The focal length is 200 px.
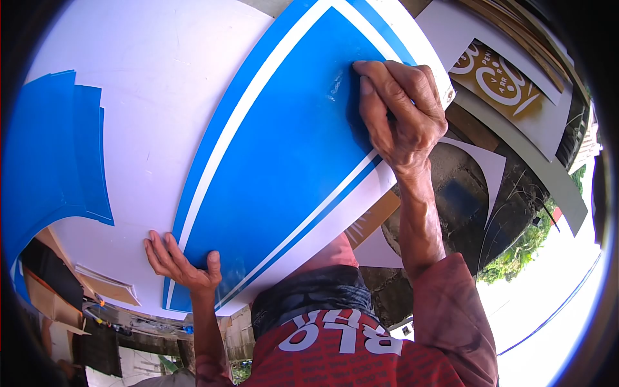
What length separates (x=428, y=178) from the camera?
0.723 feet

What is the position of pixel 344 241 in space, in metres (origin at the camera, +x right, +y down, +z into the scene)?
(0.110, 0.118, 0.540)

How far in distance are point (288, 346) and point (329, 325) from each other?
63mm

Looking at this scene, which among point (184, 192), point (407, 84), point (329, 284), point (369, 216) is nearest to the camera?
point (407, 84)

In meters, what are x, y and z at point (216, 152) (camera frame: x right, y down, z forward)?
(-0.086, -0.046, 0.176)

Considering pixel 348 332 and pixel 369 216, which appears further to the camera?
pixel 369 216

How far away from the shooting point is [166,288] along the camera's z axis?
0.367 m

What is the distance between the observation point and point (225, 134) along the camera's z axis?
0.542ft

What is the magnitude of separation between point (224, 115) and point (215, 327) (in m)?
0.398

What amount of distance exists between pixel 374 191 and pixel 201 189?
0.805 ft

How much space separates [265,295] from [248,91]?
19.27 inches

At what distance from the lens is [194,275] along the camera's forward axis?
276 millimetres

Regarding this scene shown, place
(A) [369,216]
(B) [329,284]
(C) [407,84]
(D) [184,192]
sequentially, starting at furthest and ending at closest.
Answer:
(A) [369,216], (B) [329,284], (D) [184,192], (C) [407,84]

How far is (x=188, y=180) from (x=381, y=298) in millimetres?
1002

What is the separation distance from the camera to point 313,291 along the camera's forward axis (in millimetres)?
423

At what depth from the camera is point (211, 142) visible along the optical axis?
16.6 cm

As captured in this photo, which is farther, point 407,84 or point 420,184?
point 420,184

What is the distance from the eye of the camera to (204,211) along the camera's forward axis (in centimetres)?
22.7

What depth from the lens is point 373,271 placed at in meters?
0.946

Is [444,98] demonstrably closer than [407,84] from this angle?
No

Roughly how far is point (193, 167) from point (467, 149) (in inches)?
39.72

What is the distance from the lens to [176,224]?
0.228m

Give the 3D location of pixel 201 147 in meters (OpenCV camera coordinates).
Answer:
(-0.099, -0.050, 0.166)
